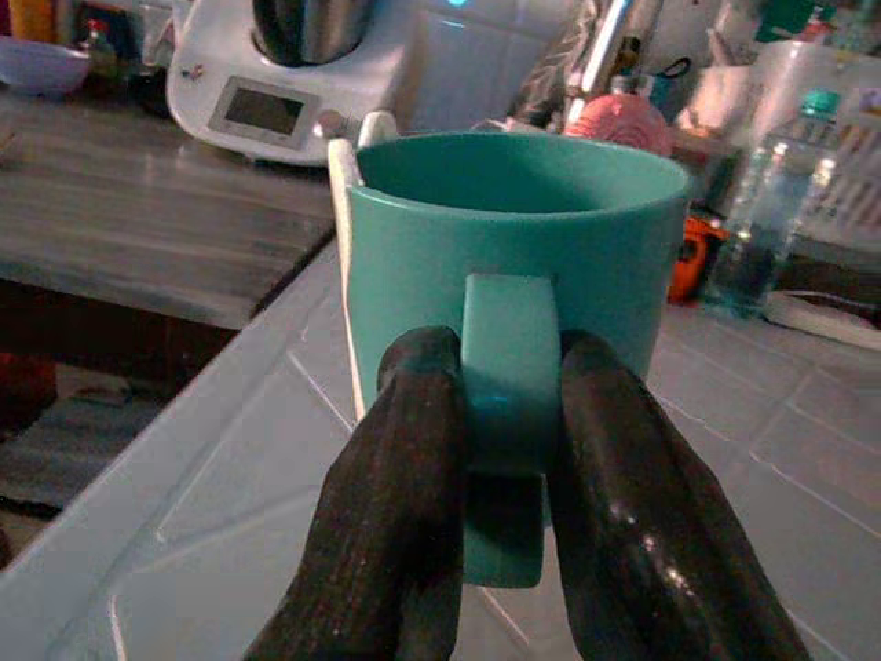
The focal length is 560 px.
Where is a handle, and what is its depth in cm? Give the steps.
Pixel: (510, 327)
Edges: (510, 276), (510, 587)
Size in the image = 587 - 276 = 311 px
Real size ≈ 4.9 cm
Distance from the camera = focal length * real size / size in the image = 560 * 4.9 / 311 = 8.8 cm
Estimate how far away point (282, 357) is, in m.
0.313
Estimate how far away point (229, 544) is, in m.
0.188
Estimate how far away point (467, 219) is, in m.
0.094
